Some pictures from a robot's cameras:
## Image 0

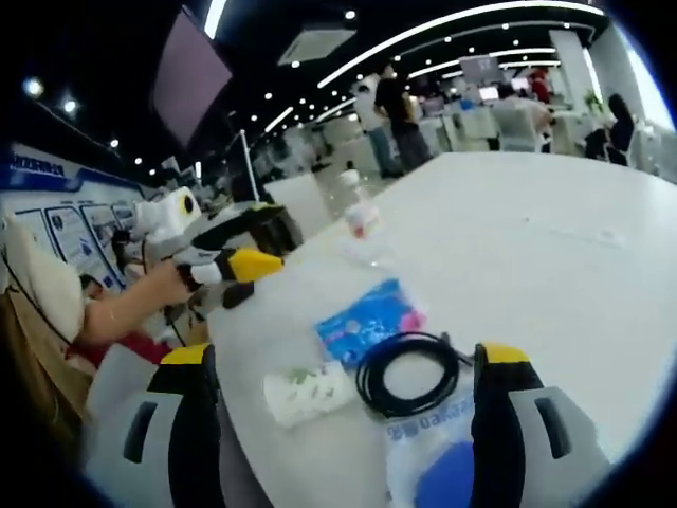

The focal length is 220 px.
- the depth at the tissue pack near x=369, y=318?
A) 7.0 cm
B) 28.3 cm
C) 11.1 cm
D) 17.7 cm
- B
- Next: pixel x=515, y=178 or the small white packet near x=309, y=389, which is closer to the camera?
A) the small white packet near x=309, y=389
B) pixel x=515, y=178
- A
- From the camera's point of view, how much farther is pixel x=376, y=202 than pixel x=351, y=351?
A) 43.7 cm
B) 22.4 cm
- A
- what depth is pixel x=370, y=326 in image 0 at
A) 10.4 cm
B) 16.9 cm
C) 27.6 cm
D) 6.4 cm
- C
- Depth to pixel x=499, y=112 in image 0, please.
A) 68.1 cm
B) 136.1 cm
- B
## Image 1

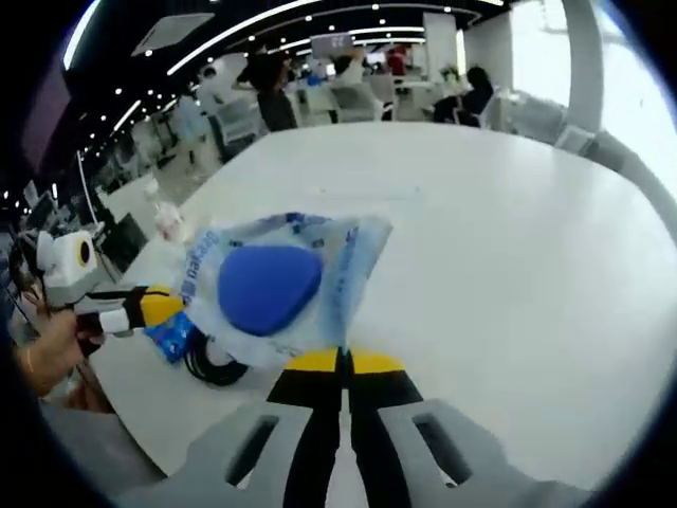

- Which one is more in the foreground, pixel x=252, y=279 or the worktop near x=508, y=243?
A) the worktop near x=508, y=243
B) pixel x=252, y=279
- B
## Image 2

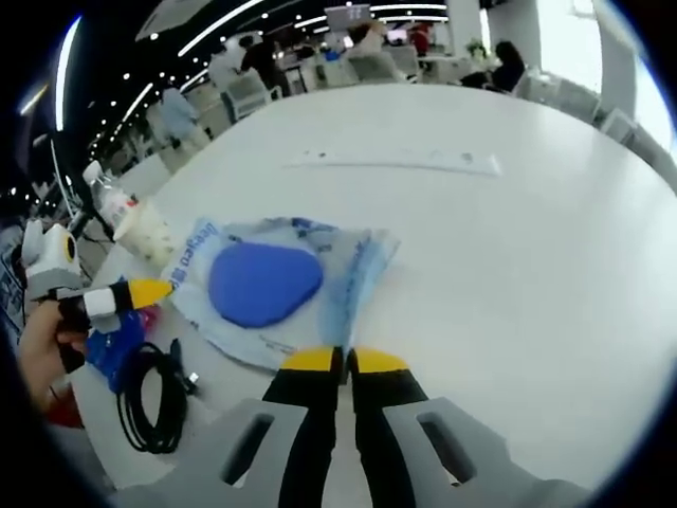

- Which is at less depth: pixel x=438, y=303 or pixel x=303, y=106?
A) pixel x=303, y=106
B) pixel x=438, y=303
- B
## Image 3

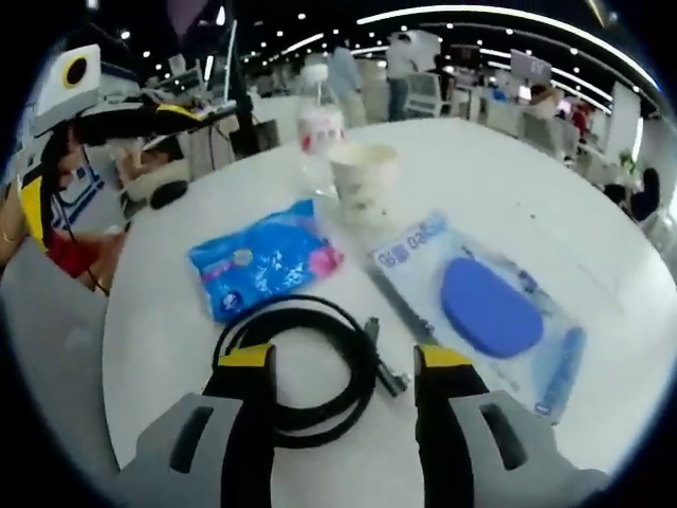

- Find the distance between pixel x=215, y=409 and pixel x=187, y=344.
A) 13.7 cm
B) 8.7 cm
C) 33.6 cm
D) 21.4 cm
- A
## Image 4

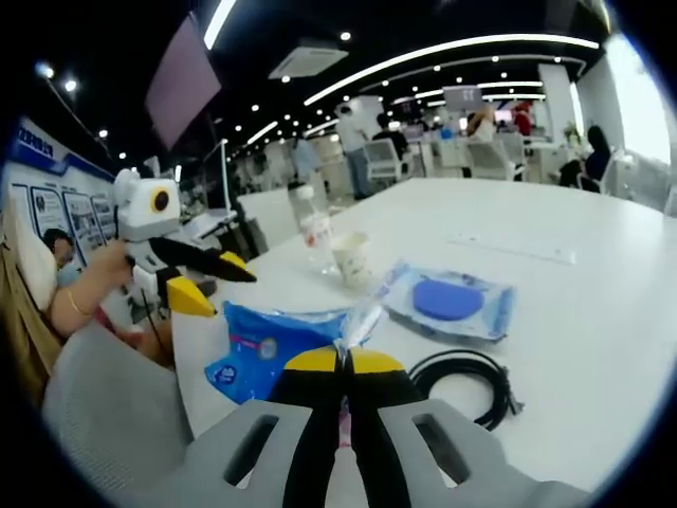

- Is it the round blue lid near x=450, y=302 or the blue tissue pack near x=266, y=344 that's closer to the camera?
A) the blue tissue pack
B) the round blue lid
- A
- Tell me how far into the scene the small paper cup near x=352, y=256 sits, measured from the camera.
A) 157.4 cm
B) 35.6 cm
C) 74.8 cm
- B
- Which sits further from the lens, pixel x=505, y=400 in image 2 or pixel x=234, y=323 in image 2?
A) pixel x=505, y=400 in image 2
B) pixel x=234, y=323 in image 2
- B
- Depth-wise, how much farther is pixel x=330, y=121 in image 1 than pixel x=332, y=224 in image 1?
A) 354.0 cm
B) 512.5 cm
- A
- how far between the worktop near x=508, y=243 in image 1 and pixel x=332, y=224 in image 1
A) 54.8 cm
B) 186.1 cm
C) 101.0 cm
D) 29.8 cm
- D
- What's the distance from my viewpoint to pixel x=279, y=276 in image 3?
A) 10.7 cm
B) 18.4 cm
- B
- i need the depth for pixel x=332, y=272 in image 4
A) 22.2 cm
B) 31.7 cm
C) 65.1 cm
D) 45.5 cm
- D
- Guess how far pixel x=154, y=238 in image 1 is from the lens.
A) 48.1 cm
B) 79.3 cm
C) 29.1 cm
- A
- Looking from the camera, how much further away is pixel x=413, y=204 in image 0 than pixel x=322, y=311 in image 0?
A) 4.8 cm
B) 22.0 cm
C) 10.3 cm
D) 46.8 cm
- B
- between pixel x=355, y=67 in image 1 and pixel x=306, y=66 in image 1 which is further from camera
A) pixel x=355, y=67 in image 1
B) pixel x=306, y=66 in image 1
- B
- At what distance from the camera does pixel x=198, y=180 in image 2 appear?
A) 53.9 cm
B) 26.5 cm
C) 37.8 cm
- C
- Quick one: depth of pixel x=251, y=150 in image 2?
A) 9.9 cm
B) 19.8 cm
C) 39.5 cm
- C
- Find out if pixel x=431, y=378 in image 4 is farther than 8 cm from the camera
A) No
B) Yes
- B
